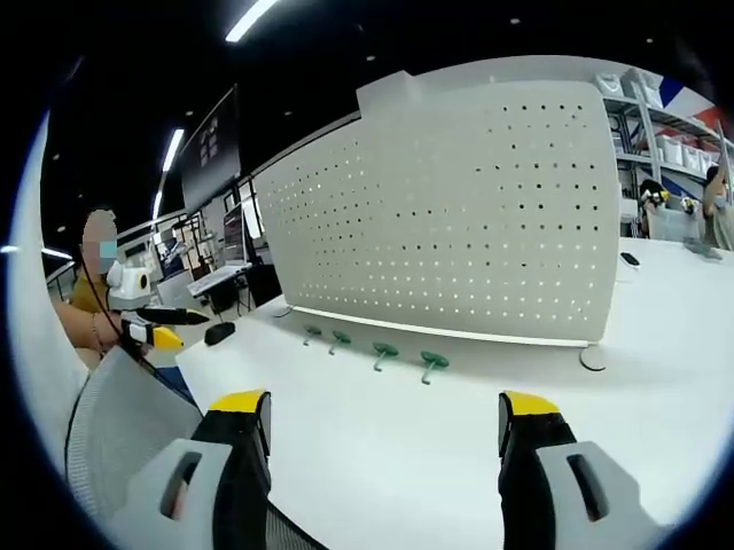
Can you tell how far the spot at pixel (278, 416) is from the camera? Give it in centimetres. No need to be exact.
Answer:
around 27 cm
Which has the larger depth value, the spot at pixel (329, 270) or the spot at pixel (349, 136)?
Answer:
the spot at pixel (329, 270)
For the spot at pixel (193, 361) and the spot at pixel (576, 179), whose distance to the camera is larger?
Answer:
the spot at pixel (193, 361)
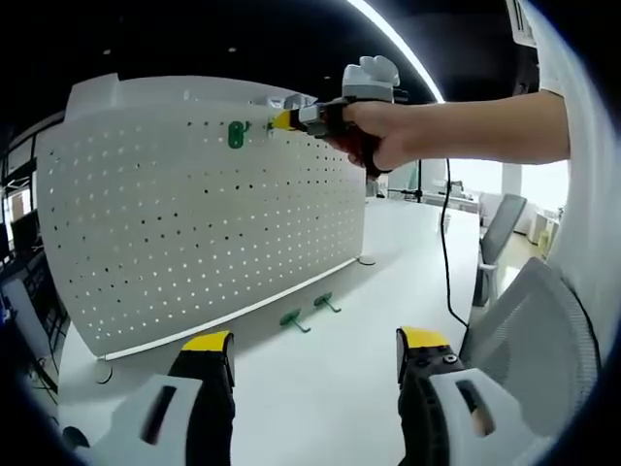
Can you tell how far the spot at pixel (377, 212) is from the camera? Give it in centimetres. No need to be exact.
Answer:
around 131 cm
Which has the larger depth value, the spot at pixel (351, 166) or the spot at pixel (418, 309)?
Answer:
the spot at pixel (351, 166)
For the spot at pixel (273, 90) and the spot at pixel (143, 254), whose distance to the camera is larger?
Answer:
the spot at pixel (273, 90)
